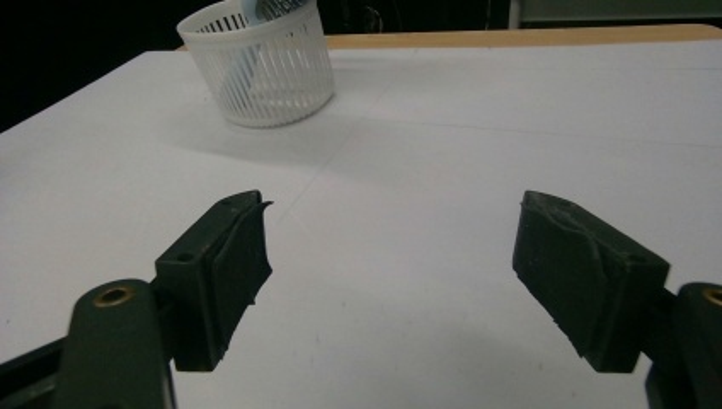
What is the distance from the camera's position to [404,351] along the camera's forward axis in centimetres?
17.5

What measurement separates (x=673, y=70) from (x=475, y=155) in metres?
0.185

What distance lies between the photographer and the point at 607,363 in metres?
0.071

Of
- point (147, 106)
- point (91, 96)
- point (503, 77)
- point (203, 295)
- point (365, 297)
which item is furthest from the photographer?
point (91, 96)

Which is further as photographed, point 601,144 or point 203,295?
point 601,144

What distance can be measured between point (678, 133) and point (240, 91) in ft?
1.094

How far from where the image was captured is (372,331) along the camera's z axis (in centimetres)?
18.6

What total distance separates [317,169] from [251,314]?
0.128 m

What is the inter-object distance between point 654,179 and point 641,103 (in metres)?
0.089

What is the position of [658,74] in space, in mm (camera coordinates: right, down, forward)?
(241, -105, 297)

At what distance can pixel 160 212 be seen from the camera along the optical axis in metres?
0.295

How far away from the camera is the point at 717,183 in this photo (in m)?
0.209

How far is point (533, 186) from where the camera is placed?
235 millimetres

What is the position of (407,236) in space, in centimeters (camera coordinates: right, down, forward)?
(2.9, 2.0, 22.7)

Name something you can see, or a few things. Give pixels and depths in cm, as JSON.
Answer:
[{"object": "basket", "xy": [259, 65], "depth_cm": 31.0}]

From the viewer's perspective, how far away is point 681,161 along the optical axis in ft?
0.742

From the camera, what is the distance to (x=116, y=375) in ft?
0.160

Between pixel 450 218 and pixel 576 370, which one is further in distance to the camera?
pixel 450 218
